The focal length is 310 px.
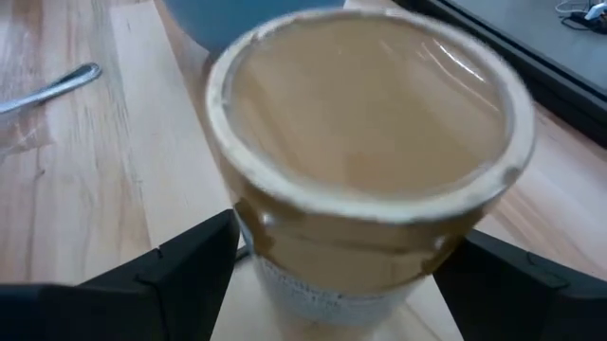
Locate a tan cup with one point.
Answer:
(365,161)

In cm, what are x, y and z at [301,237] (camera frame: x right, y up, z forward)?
(-0.1, -1.4, 6.4)

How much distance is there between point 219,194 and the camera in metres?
0.174

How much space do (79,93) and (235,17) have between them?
0.139 meters

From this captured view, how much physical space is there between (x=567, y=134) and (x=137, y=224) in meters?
0.270

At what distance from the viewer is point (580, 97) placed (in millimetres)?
200

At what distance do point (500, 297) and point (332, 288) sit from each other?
0.128 feet

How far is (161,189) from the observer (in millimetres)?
176

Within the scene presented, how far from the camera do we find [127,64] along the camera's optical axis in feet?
0.825

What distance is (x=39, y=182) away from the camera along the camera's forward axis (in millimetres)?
179

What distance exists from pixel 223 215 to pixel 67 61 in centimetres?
25.6

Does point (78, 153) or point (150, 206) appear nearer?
point (150, 206)

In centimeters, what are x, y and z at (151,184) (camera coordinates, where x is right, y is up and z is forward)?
(-8.8, -0.7, 17.8)

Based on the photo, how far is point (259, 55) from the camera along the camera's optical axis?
87mm

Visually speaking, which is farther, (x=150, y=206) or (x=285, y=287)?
(x=150, y=206)

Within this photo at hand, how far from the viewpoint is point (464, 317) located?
8.3 centimetres

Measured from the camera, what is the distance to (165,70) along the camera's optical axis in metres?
0.247

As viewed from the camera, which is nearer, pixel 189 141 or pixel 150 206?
pixel 150 206
